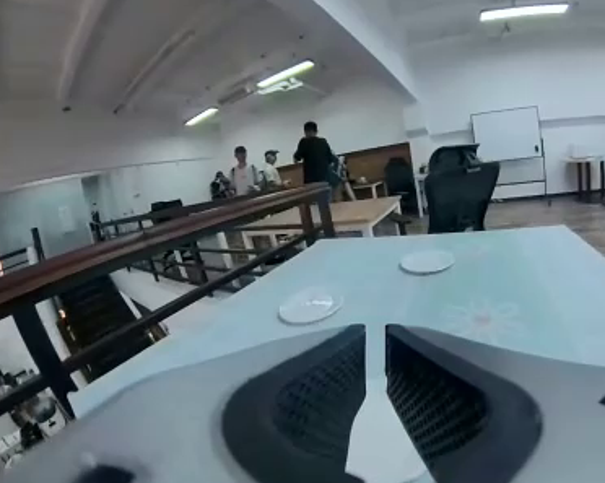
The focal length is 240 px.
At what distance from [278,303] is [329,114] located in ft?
16.464

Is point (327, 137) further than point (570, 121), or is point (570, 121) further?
point (327, 137)

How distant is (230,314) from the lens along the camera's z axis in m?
0.634

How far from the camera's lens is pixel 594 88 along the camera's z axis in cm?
170.0

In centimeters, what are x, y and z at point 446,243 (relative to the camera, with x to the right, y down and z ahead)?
(46.9, 1.6, 71.9)

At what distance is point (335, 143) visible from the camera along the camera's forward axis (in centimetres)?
486.5

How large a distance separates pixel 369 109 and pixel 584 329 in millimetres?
4967

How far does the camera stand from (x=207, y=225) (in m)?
0.798

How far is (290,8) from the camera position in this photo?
1.144 metres

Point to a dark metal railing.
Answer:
[100, 262]

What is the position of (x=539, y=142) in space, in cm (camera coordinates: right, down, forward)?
(382.0, -158.7, 259.3)

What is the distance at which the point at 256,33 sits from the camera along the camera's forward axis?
3032mm

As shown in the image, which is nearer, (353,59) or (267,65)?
(353,59)

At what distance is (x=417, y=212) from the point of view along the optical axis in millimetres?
4122

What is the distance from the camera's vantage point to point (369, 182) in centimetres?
453.7

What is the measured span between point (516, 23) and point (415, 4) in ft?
6.142

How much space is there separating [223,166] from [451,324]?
6917 millimetres
